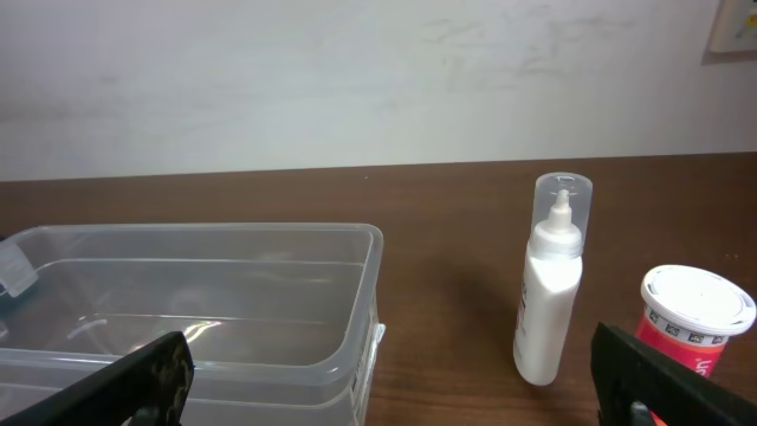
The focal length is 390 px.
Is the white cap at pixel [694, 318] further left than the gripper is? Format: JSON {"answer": false}
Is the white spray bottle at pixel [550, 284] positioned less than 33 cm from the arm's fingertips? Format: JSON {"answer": true}
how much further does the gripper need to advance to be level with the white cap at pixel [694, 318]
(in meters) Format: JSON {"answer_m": 0.068}
